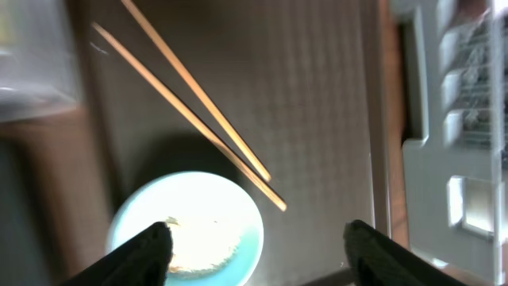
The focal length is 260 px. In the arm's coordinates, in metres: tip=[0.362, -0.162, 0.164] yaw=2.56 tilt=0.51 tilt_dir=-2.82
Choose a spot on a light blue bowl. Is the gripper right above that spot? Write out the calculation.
Light blue bowl: pixel (194, 194)
Going straight down, the gripper lands at: (205, 174)
Error right in the image: about -0.006 m
Error up in the image: about -0.022 m
Image right, in the arm's axes = (cos(yaw), sin(yaw)) = (cos(2.56), sin(2.56)) = (-0.836, 0.549)
Image up, in the arm's axes = (-sin(yaw), cos(yaw)) = (-0.549, -0.836)
Move = error right * image right + error up * image up = -0.006 * (-0.836, 0.549) + (-0.022) * (-0.549, -0.836) = (0.017, 0.015) m
Target = tip + move = (0.362, -0.162) + (0.017, 0.015) = (0.379, -0.147) m
Distance to move = sqrt(0.017^2 + 0.015^2) = 0.023 m
Lined up (within 0.02 m)? 0.023 >= 0.02, so no
